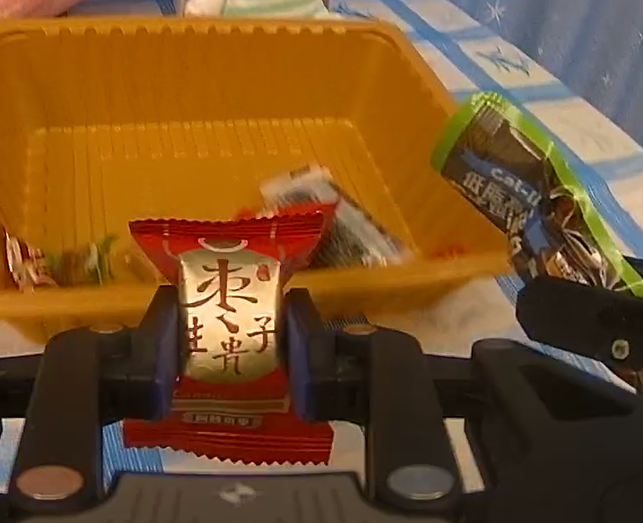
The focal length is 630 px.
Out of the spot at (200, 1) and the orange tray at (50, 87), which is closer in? the orange tray at (50, 87)
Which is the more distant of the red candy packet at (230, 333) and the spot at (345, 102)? the spot at (345, 102)
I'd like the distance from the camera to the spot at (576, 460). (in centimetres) 6.8 centimeters
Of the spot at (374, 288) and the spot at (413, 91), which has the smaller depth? the spot at (374, 288)
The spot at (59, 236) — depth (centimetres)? 31.1 centimeters
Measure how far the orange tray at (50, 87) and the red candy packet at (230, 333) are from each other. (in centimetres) 27.9 centimeters
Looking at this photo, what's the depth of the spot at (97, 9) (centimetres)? 50.1 centimeters
